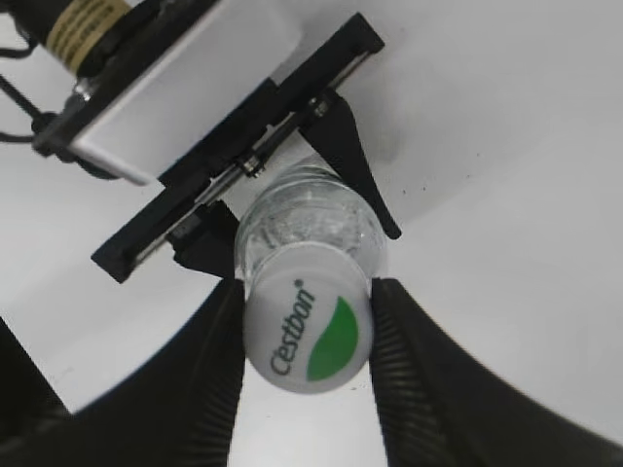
Measure the gap from the fingertips to the cap at pixel (307, 330). Use millimeters. Around 17 millimetres, I'd say.
